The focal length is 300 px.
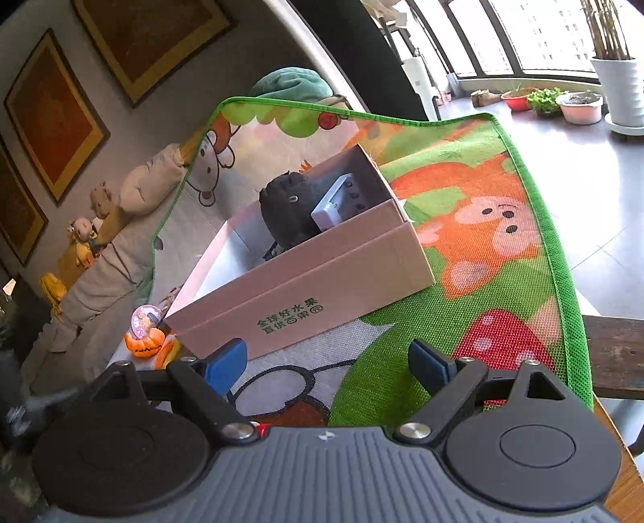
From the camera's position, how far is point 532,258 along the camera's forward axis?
0.509ft

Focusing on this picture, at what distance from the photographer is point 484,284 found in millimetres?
165

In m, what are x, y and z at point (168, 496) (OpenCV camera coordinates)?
(-0.027, 0.038, 0.034)

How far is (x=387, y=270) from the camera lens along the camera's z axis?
7.09 inches

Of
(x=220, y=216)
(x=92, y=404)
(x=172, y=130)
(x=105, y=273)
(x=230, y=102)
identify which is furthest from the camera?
(x=105, y=273)

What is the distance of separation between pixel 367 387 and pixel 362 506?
12.4 centimetres

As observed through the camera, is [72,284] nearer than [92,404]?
No

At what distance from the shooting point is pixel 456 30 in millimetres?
2120

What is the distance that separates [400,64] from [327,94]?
1.676 ft

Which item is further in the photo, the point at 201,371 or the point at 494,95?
the point at 494,95

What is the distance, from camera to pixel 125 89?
109.6 centimetres

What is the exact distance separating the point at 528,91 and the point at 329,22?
1795 millimetres

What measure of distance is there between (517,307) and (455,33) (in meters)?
3.475

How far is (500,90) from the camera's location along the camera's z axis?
2.032 metres

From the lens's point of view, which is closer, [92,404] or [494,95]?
[92,404]

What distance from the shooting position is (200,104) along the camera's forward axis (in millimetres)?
1208

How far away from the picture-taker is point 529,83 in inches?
64.19

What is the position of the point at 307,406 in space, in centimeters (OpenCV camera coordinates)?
(-1.2, 8.1, 16.6)

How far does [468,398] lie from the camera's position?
6.8cm

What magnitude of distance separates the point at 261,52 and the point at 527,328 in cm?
148.6

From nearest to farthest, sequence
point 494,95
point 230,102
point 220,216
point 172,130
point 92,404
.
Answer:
point 92,404 < point 230,102 < point 220,216 < point 172,130 < point 494,95

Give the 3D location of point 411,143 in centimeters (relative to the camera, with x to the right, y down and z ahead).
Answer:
(15.2, -23.2, 49.5)

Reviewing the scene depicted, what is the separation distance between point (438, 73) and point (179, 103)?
10.145 ft
